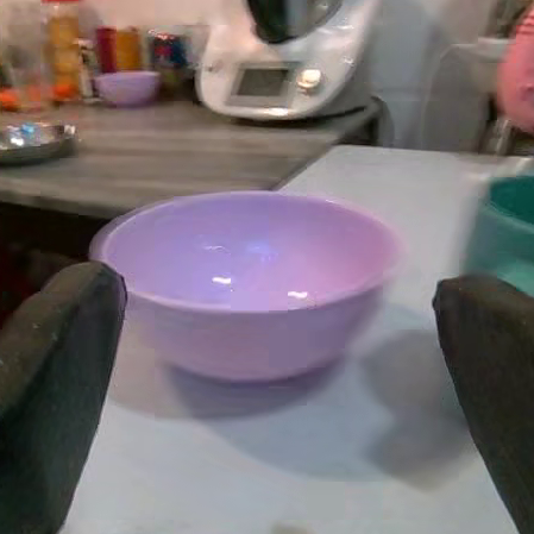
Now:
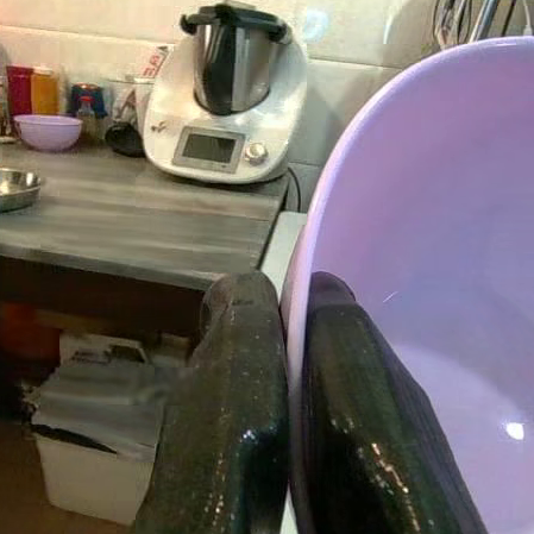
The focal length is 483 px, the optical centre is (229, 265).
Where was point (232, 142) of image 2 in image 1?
[287, 72]
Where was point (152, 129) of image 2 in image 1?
[208, 70]
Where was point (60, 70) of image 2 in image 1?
[141, 25]
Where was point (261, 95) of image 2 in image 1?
[326, 13]
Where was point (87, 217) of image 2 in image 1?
[109, 163]
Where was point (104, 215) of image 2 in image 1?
[126, 161]
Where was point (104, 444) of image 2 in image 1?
hidden
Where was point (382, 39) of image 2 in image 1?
out of view
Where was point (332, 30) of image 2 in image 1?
out of view
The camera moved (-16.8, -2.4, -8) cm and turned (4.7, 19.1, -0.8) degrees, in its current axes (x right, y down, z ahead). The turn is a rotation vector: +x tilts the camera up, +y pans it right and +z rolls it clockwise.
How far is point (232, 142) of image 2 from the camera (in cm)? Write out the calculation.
Match in image 1: (287, 72)
Lens distortion: small
With the camera's turn undone = (287, 72) rotated by (-4.7, -19.1, 0.8) degrees = (127, 114)
Shift in x = 127 - 232 = -105 px
Pixels from centre = 127 - 229 = -102 px
Depth = (focal length · move right - pixels from centre · move ahead) / shift = (483 · (-16.8) - (-102) · (-8)) / (-105) = (-8114.4 - 816) / (-105) = -8930.4 / (-105) = 85.1 cm
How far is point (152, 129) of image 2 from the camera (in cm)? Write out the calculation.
Match in image 1: (208, 70)
Lens distortion: small
With the camera's turn undone = (208, 70) rotated by (-4.7, -19.1, 0.8) degrees = (44, 101)
Shift in x = 44 - 152 = -108 px
Pixels from centre = 44 - 229 = -185 px
Depth = (focal length · move right - pixels from centre · move ahead) / shift = (483 · (-16.8) - (-185) · (-8)) / (-108) = (-8114.4 - 1480) / (-108) = -9594.4 / (-108) = 88.8 cm
